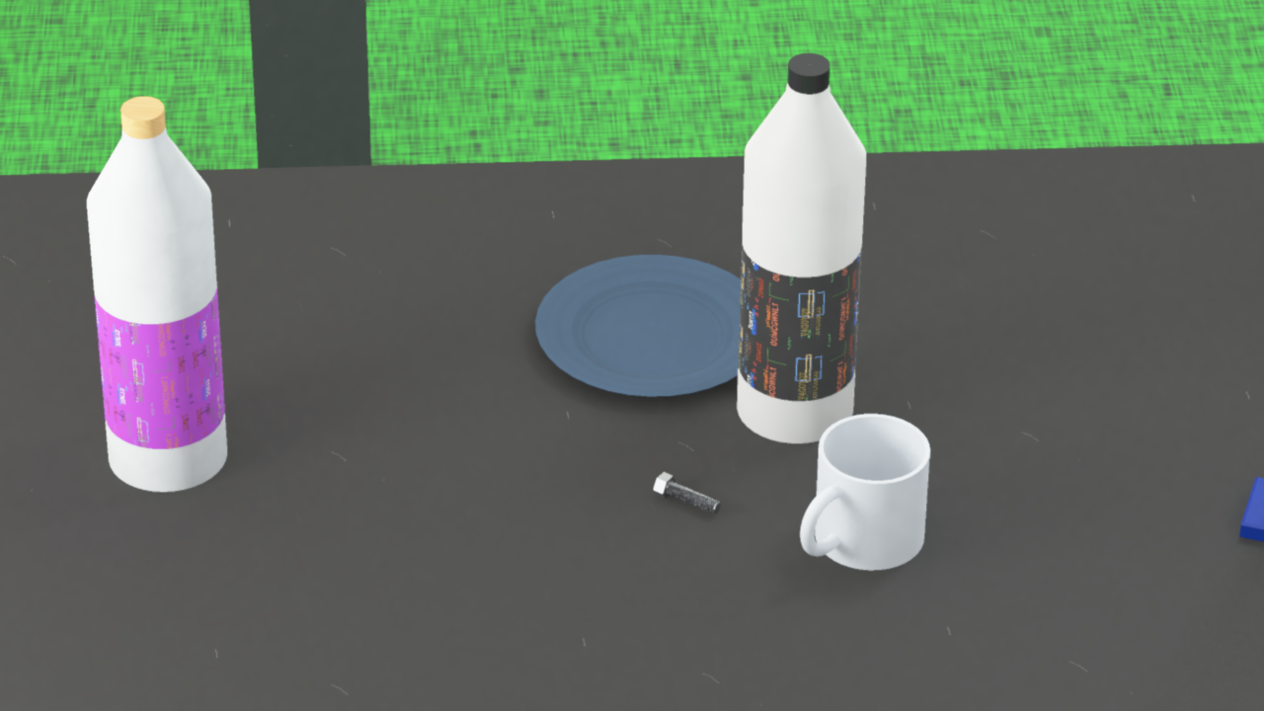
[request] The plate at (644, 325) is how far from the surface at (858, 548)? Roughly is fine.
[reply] The 3D distance between the surface at (858, 548) and the plate at (644, 325) comes to 1 foot.
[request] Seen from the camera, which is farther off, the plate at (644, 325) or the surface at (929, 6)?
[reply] When the plate at (644, 325) and the surface at (929, 6) are compared by camera distance, the farther is the surface at (929, 6).
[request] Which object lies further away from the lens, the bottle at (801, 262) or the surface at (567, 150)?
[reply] Of the two, the bottle at (801, 262) and the surface at (567, 150), the farther is the surface at (567, 150).
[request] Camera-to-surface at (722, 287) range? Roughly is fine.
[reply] Seen from the camera, the surface at (722, 287) lies at a depth of 11 feet.
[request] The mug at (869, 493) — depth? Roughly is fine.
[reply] The camera sees the mug at (869, 493) at a depth of 10 feet.
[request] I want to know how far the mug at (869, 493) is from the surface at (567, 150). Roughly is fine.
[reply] Between the mug at (869, 493) and the surface at (567, 150), the distance is 6 feet.
